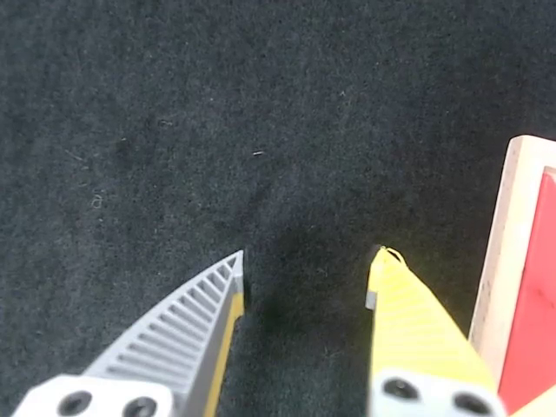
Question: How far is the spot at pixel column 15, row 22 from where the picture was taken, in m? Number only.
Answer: 0.151

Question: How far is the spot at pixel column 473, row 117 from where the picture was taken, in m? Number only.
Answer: 0.157

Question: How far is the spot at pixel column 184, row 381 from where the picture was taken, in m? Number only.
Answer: 0.079

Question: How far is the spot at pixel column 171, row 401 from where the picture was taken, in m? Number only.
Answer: 0.071

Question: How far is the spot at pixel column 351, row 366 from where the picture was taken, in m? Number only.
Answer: 0.148

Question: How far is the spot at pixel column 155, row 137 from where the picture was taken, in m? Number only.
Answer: 0.151

